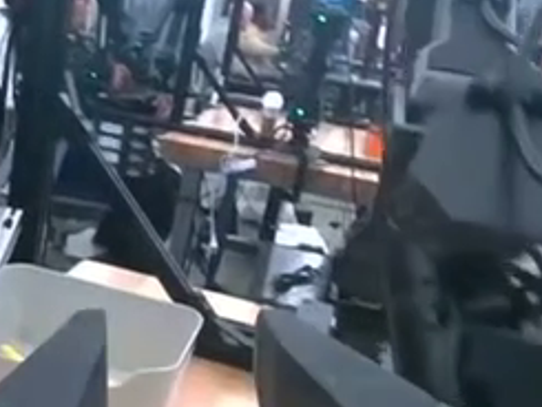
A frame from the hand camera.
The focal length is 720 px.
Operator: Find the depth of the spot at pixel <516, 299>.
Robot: roughly 36.4 centimeters
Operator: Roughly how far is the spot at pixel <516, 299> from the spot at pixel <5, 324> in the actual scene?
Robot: roughly 50.4 centimeters
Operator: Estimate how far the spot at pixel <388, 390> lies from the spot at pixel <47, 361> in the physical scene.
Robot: roughly 3.8 centimeters
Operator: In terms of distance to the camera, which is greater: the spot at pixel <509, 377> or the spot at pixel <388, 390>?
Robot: the spot at pixel <509, 377>
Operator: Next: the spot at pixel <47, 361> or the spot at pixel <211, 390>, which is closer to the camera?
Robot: the spot at pixel <47, 361>
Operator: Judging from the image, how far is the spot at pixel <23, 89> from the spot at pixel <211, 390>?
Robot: roughly 36.7 centimeters
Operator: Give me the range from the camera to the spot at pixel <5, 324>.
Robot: roughly 69.1 centimeters
